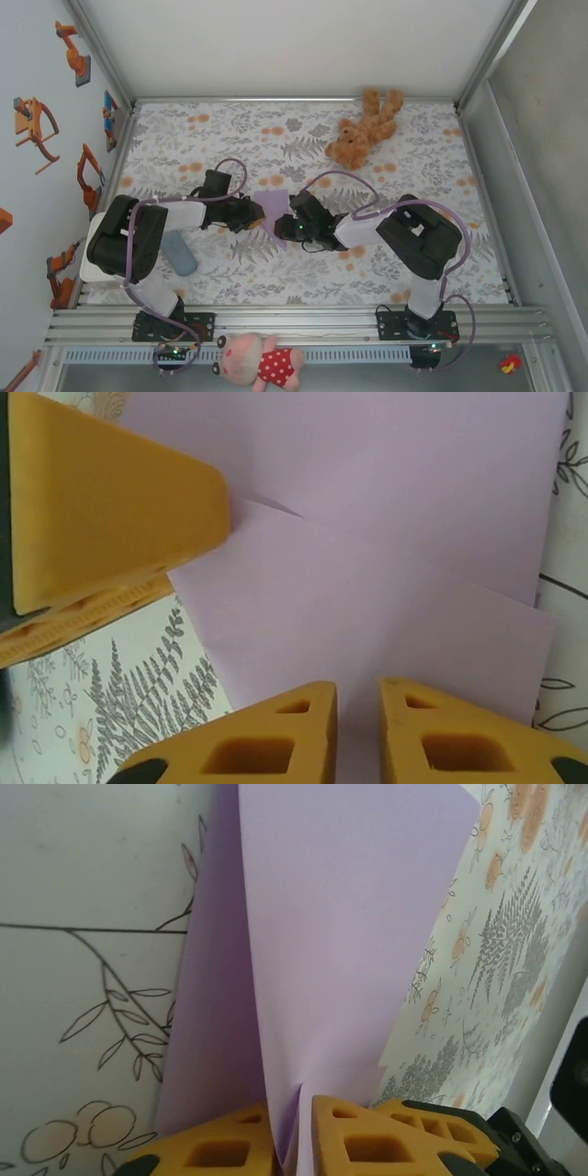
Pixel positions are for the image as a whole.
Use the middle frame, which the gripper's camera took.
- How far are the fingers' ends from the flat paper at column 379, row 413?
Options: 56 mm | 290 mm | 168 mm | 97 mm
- 56 mm
